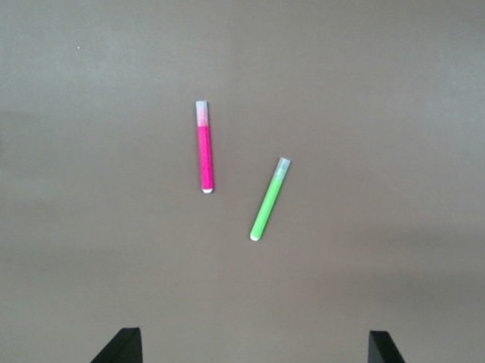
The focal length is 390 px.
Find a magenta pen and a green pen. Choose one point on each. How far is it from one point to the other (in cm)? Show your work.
Magenta pen: pixel (205, 147), depth: about 56.0 cm
Green pen: pixel (270, 200), depth: about 57.6 cm
Difference in the image plane: about 12.3 cm
Depth difference = 57.6 - 56.0 = 1.6 cm
Distance = sqrt(difference in the image plane^2 + depth difference^2) = sqrt(12.3^2 + 1.6^2) = 12.4 cm
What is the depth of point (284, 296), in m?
0.61
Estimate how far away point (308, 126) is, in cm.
56.7
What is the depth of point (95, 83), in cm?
54.8
